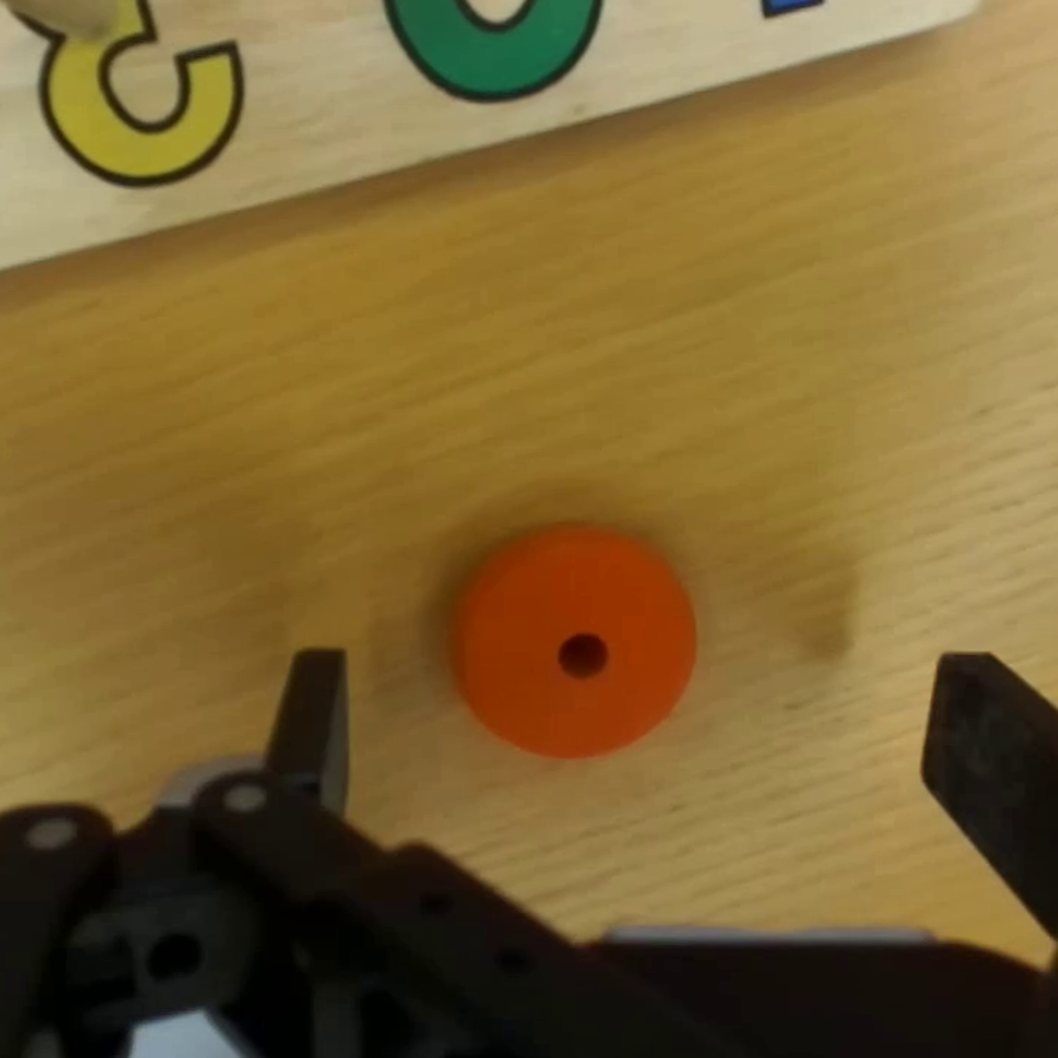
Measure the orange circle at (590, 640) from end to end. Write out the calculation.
Real size ≈ 3.7 cm
Edge pixels: (448, 640), (695, 640)
Apparent size = 695 − 448 = 247 px
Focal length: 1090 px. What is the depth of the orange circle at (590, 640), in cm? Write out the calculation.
Depth = focal length × real size / apparent size = 1090 × 3.7 / 247 = 16.3 cm
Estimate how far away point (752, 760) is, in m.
0.183
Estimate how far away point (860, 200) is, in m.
0.154
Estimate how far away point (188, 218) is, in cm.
13.9
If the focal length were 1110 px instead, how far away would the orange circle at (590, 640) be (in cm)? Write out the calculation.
Depth = focal length × real size / apparent size = 1110 × 3.7 / 247 = 16.6 cm
